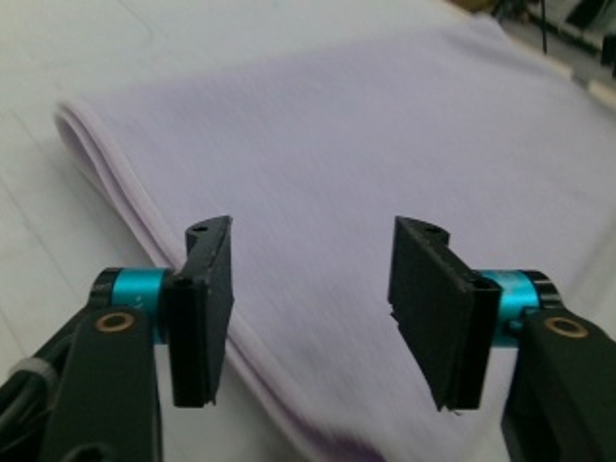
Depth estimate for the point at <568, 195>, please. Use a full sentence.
From the viewpoint of this photo, the point at <568, 195> is 10.3 in away.

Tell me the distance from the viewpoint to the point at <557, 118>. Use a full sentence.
The distance between the lens and the point at <557, 118> is 13.0 in.

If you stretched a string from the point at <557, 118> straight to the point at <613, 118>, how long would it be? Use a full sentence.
The actual distance between the point at <557, 118> and the point at <613, 118> is close to 2.8 in.

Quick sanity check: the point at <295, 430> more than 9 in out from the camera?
No

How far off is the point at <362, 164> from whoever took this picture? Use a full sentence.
The camera sees the point at <362, 164> at a depth of 8.7 in.

